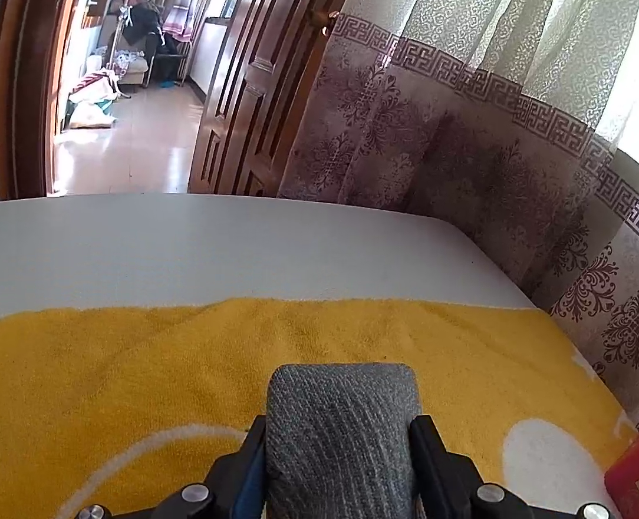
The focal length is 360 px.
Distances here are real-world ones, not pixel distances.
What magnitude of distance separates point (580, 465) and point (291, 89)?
0.993 meters

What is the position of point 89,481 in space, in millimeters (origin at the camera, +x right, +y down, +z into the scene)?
(-112, 96, 121)

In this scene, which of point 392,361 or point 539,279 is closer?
point 392,361

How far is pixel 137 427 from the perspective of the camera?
0.155 metres

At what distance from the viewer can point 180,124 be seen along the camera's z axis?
8.977 feet

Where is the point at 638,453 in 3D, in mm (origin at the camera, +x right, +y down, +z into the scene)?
(267, 146, 180)

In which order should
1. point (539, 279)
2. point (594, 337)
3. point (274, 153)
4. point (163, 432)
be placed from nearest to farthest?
1. point (163, 432)
2. point (594, 337)
3. point (539, 279)
4. point (274, 153)

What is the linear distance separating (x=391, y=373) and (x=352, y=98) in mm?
626

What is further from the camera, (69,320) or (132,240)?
(132,240)

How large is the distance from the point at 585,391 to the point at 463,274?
0.207 m

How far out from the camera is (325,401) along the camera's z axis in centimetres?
9.9

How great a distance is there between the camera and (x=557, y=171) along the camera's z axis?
0.387 metres

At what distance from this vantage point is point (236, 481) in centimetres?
7.4

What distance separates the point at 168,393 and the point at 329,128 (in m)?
0.605

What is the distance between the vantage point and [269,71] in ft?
3.300

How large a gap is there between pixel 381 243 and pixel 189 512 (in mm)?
382

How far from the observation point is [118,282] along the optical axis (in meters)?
0.242

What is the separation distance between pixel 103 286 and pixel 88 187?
1.846 m

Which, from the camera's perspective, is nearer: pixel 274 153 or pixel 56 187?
pixel 274 153

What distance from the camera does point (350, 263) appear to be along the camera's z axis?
35.9 centimetres

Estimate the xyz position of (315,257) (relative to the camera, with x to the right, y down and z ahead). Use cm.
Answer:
(-0.4, -0.2, 34.8)

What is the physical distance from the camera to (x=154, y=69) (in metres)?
3.528

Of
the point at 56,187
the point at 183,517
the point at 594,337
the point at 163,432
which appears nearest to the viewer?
the point at 183,517
